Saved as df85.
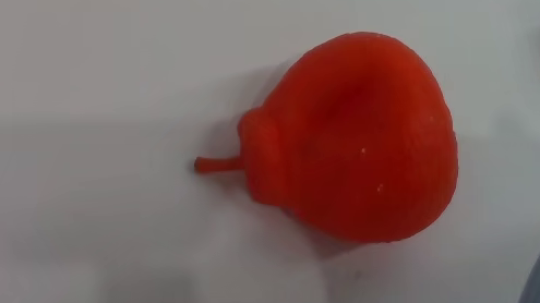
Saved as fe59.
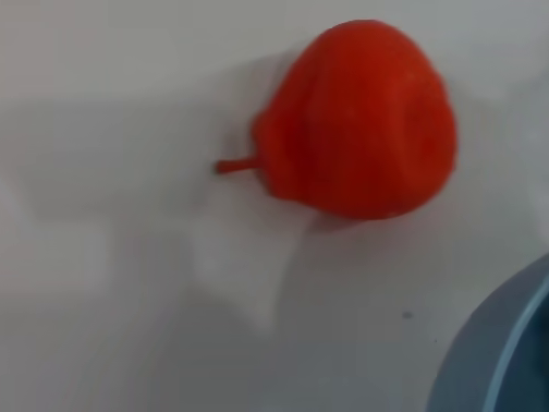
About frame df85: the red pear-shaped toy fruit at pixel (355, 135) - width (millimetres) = 80
